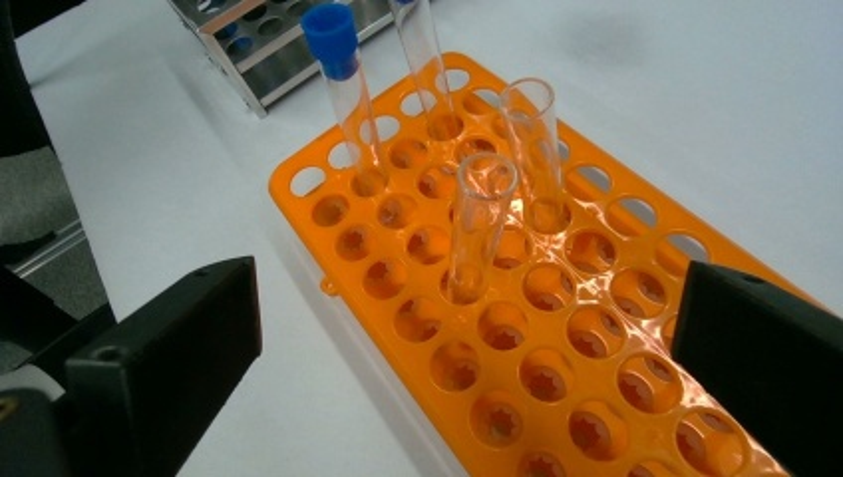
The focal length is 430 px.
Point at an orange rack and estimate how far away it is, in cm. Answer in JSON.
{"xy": [549, 386], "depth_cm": 15.1}
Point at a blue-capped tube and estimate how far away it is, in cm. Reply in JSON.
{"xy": [428, 58], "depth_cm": 17.2}
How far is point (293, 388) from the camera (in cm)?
21.1
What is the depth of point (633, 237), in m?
0.17
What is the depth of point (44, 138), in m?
1.16
